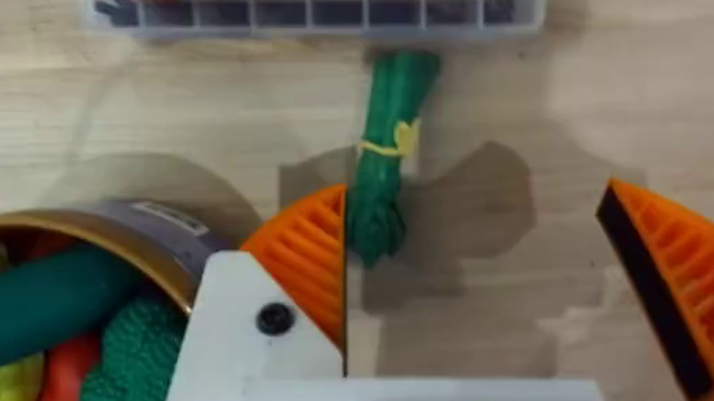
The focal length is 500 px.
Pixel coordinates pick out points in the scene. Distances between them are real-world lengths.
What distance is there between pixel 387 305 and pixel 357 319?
15 millimetres

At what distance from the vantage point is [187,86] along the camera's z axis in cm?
21.9

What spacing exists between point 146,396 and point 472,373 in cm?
13.8

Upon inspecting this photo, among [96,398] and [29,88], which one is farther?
[29,88]

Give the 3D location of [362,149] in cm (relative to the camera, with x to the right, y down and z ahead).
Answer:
(0.2, -2.1, 20.5)

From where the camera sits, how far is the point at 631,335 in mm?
226

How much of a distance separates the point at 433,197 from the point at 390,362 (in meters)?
0.078

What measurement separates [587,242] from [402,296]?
8.5 centimetres

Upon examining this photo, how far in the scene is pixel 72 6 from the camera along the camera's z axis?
0.704 feet

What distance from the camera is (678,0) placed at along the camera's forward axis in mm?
210

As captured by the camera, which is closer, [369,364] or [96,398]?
[96,398]

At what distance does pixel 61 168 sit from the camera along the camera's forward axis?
0.223 meters

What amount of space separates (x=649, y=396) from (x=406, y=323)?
0.115 m

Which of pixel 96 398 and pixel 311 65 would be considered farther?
pixel 311 65

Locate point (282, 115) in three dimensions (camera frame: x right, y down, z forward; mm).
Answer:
(-32, -37, 219)

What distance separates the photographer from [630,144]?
217 millimetres

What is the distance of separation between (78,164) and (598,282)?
0.773 feet

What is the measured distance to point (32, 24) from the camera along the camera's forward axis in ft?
0.709

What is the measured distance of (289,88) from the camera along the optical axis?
218 mm

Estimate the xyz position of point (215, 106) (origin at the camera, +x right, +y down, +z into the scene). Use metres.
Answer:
(-0.061, -0.041, 0.219)

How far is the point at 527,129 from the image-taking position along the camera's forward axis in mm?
217
